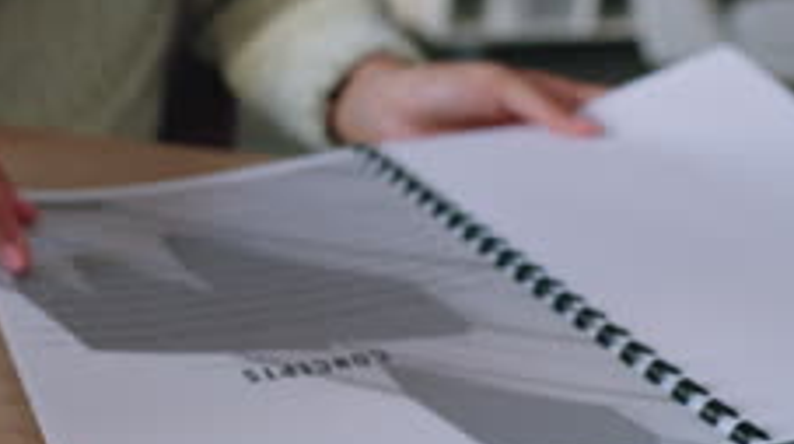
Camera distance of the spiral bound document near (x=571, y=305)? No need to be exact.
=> 78 cm.
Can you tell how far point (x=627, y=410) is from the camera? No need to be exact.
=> 71 cm.
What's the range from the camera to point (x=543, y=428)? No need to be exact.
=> 70 cm.
